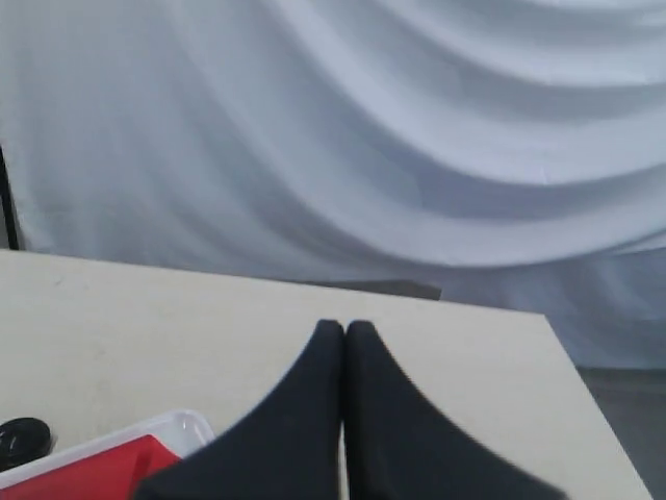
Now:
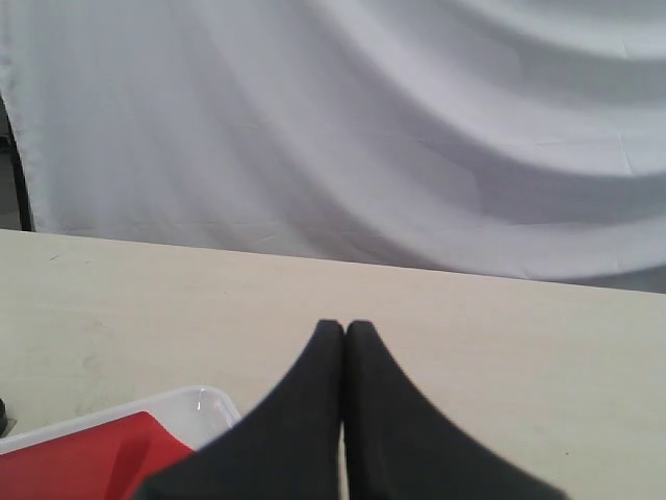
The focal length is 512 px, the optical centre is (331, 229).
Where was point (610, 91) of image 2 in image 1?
[536, 112]
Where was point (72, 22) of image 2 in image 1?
[51, 38]
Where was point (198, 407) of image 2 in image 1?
[184, 427]
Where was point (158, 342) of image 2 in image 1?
[151, 368]
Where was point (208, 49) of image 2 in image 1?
[180, 67]
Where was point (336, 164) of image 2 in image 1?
[296, 169]
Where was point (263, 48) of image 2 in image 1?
[231, 68]
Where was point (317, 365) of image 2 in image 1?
on the gripper
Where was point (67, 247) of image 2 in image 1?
[66, 270]
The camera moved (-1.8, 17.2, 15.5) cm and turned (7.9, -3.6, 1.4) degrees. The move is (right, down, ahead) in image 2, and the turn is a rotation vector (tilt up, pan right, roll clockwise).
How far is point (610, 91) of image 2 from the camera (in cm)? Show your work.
Match in image 1: (536, 112)
Lens distortion: small
Corrected for the turn = (536, 112) rotated by (-7.9, 3.6, -1.4) degrees = (567, 177)
Disparity in y = 177 - 91 = 86 px
Pixels from centre = 177 - 229 = -52 px
Depth = (focal length * move down - pixels from centre * move ahead) / disparity = (512 * 17.2 - (-52) * 15.5) / 86 = (8806.4 - (-806)) / 86 = 9612.4 / 86 = 111.8 cm
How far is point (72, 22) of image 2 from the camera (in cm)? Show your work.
Match in image 1: (51, 38)
Lens distortion: small
Corrected for the turn = (51, 38) rotated by (-7.9, 3.6, -1.4) degrees = (98, 125)
Disparity in y = 125 - 22 = 103 px
Pixels from centre = 125 - 229 = -104 px
Depth = (focal length * move down - pixels from centre * move ahead) / disparity = (512 * 17.2 - (-104) * 15.5) / 103 = (8806.4 - (-1612)) / 103 = 10418.4 / 103 = 101.1 cm
